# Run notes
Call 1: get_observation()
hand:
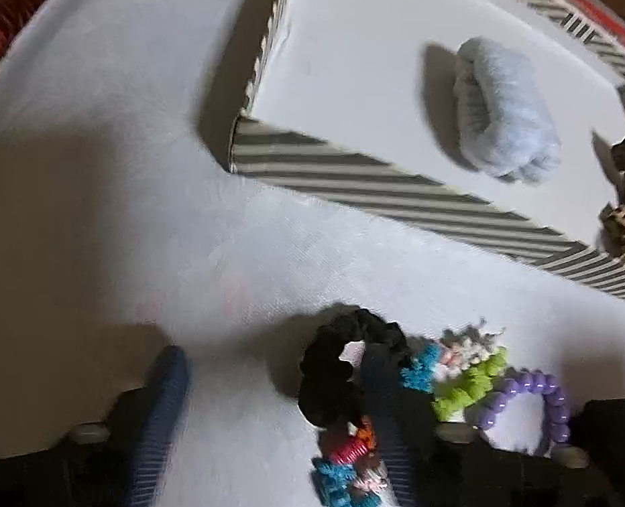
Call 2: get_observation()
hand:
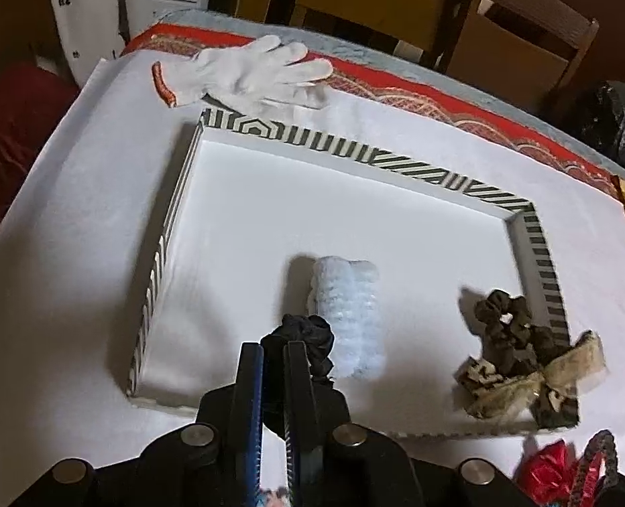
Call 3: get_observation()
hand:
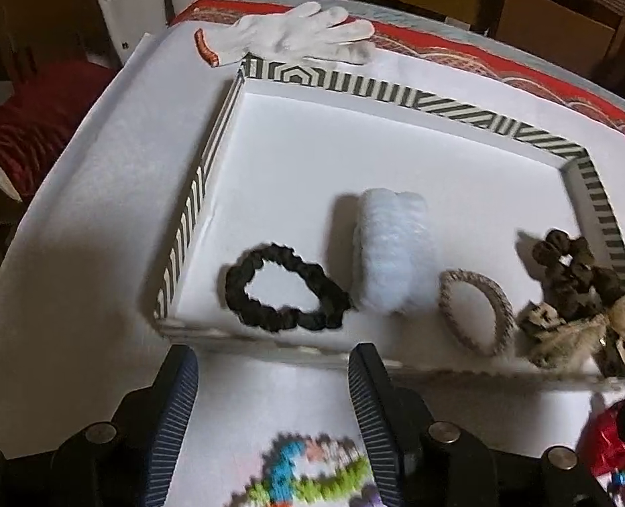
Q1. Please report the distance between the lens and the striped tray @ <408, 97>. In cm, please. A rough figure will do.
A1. approximately 32 cm

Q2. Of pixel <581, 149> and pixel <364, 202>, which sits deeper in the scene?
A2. pixel <581, 149>

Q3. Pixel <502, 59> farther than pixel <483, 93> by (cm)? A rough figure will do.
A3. approximately 6 cm

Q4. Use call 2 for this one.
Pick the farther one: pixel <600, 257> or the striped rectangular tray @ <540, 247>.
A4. pixel <600, 257>

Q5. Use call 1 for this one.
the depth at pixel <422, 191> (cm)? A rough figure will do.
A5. approximately 14 cm

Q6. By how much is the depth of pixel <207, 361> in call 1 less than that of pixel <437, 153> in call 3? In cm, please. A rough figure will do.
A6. 20 cm

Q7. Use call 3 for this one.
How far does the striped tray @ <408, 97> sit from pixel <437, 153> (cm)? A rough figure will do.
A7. approximately 5 cm

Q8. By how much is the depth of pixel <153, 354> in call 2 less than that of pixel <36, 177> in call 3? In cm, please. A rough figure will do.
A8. 40 cm

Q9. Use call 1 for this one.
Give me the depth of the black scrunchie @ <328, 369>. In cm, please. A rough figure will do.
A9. approximately 12 cm

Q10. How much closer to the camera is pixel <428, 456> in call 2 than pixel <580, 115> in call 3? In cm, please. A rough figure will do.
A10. 18 cm

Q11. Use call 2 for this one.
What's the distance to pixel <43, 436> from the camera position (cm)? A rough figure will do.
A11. approximately 19 cm

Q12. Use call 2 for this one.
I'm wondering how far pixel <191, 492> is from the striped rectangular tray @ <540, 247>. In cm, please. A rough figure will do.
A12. approximately 39 cm

